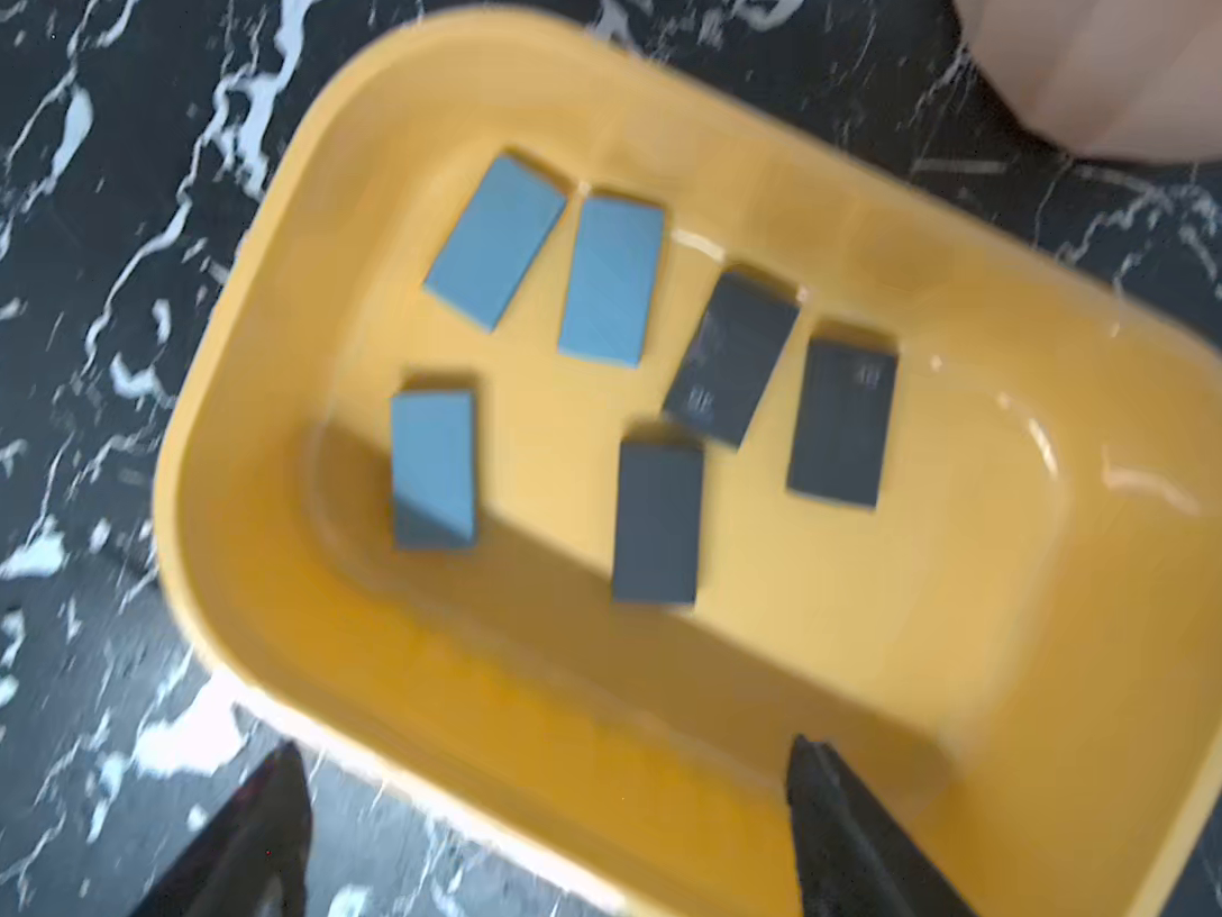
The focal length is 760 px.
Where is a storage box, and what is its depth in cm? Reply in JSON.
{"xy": [1027, 605], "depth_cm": 22.4}
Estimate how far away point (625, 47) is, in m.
0.235
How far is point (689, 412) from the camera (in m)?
0.222
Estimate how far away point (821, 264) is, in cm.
21.0
